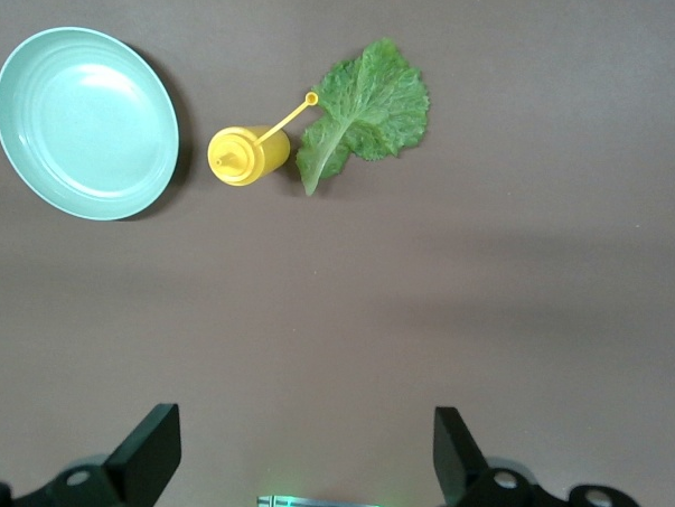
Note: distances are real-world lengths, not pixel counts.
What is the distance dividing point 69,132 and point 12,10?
0.129 m

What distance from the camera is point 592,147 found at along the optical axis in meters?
0.474

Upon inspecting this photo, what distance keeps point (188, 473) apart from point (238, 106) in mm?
526

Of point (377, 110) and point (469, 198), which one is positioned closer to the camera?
point (377, 110)

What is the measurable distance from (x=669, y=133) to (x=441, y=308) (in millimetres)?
314

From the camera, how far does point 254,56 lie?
0.462 meters

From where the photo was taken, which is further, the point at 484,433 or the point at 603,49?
the point at 484,433

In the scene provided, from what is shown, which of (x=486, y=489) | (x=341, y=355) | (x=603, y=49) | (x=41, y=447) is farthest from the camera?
(x=41, y=447)

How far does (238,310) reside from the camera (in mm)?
552

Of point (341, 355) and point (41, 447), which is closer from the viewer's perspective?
point (341, 355)

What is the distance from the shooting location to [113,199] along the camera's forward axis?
1.646 feet

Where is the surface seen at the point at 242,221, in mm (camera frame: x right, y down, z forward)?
(-113, -39, 516)

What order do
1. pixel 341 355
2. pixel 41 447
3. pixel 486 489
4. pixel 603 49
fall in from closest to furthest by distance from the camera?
pixel 486 489 < pixel 603 49 < pixel 341 355 < pixel 41 447

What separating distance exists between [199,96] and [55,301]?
32.9 centimetres

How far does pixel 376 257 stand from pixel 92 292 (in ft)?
1.199

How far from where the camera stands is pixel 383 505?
639mm

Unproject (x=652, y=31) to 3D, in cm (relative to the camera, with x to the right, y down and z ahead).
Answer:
(32.0, -22.5, 43.8)

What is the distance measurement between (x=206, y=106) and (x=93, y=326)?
32.5 centimetres

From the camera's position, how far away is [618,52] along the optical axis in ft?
1.460

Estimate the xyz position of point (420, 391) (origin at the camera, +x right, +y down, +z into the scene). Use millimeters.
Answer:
(111, 185, 576)

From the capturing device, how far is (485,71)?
1.498 feet

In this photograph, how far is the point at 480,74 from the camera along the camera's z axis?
1.501ft

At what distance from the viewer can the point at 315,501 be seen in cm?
64.2
